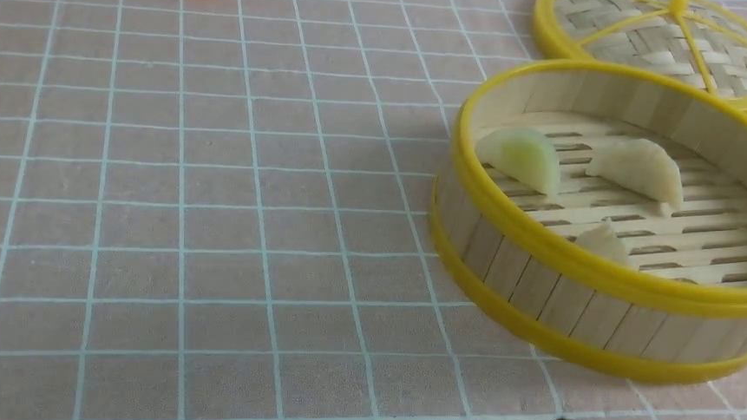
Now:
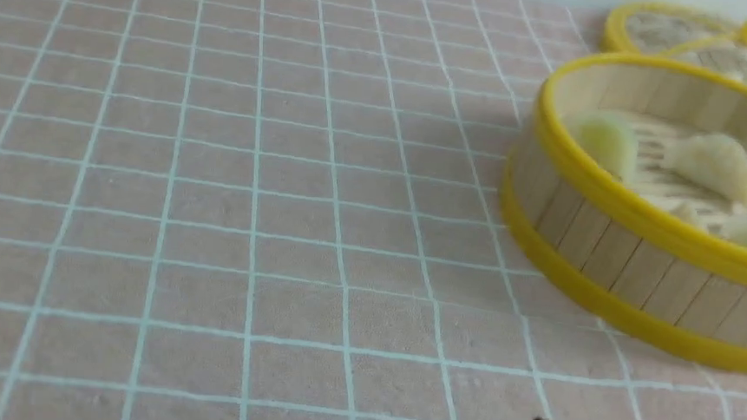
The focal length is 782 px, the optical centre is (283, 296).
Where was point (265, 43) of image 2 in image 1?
[185, 75]
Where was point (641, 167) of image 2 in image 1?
[567, 176]
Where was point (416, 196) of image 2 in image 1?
[346, 233]
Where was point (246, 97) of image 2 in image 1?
[168, 142]
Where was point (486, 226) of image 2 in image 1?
[416, 259]
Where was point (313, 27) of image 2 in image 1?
[234, 46]
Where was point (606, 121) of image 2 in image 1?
[525, 139]
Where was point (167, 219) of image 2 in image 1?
[93, 298]
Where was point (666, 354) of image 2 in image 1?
[598, 378]
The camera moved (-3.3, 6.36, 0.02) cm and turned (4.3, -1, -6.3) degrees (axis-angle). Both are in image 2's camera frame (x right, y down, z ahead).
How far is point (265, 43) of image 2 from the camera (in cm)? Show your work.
Match in image 1: (185, 75)
Lens distortion: small
Without the rotation = (185, 75) rotated by (-4.3, 1, 6.3) degrees = (222, 129)
Shift in y = 129 - 43 = 86 px
Pixels from centre = 129 - 296 = -167 px
Depth = (focal length * move down - pixels from centre * move ahead) / shift = (782 * 6.36 - (-167) * 0.02) / 86 = (4973.52 - (-3.34)) / 86 = 4976.86 / 86 = 57.9 cm
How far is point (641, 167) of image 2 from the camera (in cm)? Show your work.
Match in image 1: (567, 176)
Lens distortion: small
Without the rotation = (567, 176) rotated by (-4.3, 1, 6.3) degrees = (589, 267)
Shift in y = 267 - 167 = 100 px
Pixels from centre = 267 - 296 = -29 px
Depth = (focal length * move down - pixels from centre * move ahead) / shift = (782 * 6.36 - (-29) * 0.02) / 100 = (4973.52 - (-0.58)) / 100 = 4974.1 / 100 = 49.7 cm
